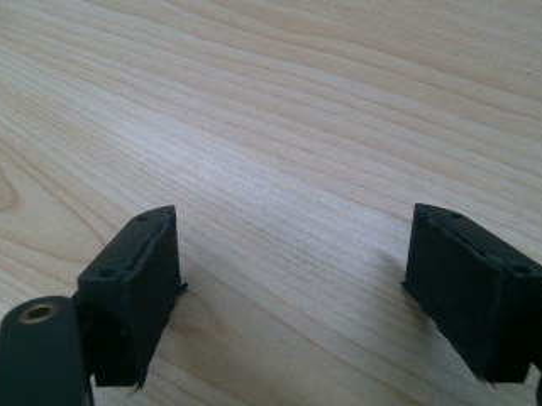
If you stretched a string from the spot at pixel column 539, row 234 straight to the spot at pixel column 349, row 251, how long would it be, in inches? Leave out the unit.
2.6
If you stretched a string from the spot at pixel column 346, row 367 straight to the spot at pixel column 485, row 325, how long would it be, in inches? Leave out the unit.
1.8
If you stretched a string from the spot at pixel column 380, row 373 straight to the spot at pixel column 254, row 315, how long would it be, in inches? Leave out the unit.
1.5
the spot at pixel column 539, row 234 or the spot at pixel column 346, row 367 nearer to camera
spot at pixel column 346, row 367
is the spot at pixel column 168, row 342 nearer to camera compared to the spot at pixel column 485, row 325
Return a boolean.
false
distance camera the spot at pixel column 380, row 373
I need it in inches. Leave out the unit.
4.1
